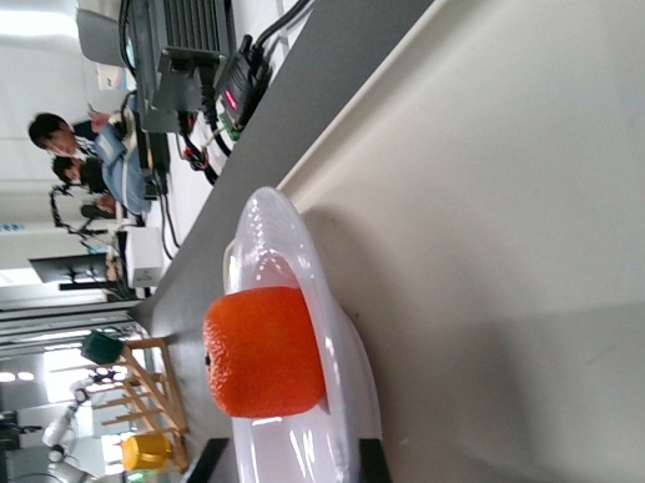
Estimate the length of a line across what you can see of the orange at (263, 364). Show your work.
Real span ≈ 5.9 cm
Edge pixels: (251, 290), (272, 416)
Span in pixels = sqrt((272 - 251)^2 + (416 - 290)^2) = 128 px
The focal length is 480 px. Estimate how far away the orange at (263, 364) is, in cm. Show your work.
Depth = focal length * real span / span in pixels = 480 * 5.9 / 128 = 22.1 cm
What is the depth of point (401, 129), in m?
0.182
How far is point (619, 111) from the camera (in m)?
0.108
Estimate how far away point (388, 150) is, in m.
0.190
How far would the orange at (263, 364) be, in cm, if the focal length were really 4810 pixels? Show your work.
Depth = focal length * real span / span in pixels = 4810 * 5.9 / 128 = 221.7 cm
